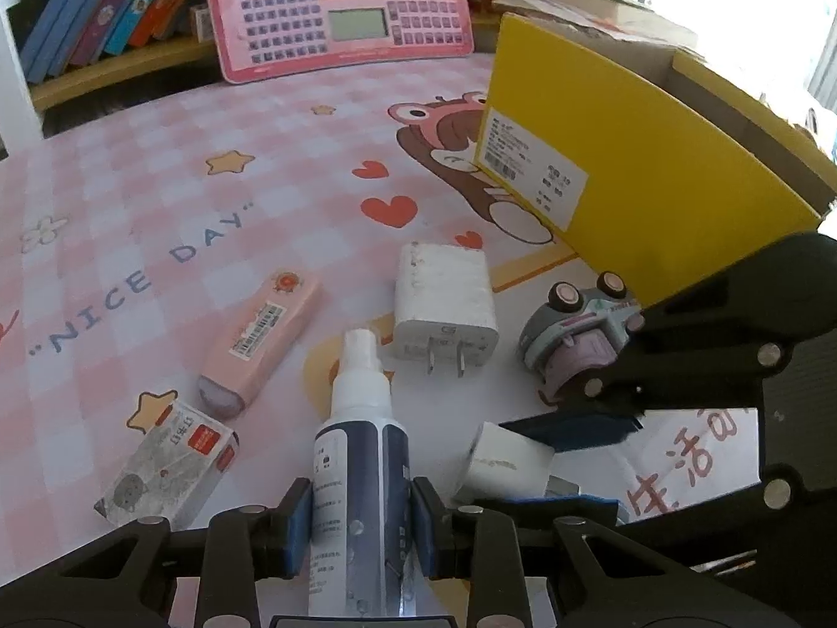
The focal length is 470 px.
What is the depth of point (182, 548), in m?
0.088
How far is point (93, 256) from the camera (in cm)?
24.0
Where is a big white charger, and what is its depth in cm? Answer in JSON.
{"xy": [446, 303], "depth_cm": 19.1}
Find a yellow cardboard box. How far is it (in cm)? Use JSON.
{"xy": [646, 177], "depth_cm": 18.9}
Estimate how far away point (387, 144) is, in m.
0.317
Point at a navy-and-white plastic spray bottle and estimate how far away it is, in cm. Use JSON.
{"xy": [361, 465], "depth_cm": 13.7}
